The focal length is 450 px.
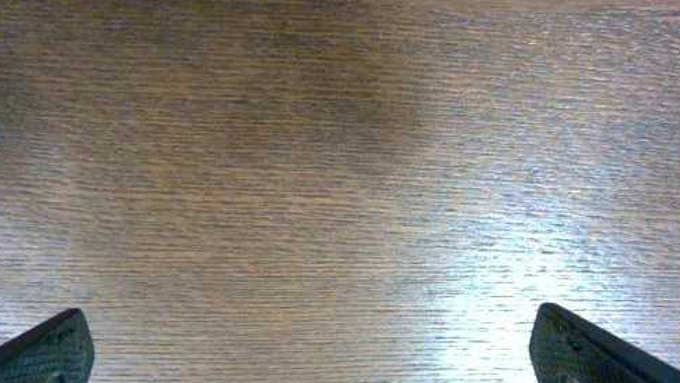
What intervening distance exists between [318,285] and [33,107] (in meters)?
0.094

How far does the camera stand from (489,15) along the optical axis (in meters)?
0.111

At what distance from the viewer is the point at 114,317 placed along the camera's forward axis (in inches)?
5.54

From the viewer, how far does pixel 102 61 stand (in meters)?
0.111

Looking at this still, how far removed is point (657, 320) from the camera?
149 millimetres

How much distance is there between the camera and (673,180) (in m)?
0.130

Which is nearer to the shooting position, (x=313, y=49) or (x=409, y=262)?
(x=313, y=49)

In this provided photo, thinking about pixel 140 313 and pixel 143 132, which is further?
pixel 140 313

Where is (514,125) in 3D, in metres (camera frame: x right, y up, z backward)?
(0.047, 0.018, -0.122)

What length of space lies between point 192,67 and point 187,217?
0.043 meters

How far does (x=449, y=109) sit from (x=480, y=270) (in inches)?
2.01

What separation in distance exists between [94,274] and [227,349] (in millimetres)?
48

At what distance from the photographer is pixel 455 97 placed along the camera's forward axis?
0.119 metres

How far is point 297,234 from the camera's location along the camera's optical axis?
0.132m

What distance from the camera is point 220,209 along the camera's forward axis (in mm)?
128

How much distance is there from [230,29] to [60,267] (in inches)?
3.52

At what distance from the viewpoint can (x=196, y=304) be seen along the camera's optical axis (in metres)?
0.140

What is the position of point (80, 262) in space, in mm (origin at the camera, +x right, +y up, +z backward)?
(-79, -21, -133)

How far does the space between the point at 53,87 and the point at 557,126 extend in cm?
13.5

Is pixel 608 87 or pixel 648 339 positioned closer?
pixel 608 87

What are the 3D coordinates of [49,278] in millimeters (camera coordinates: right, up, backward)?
(-90, -27, -134)
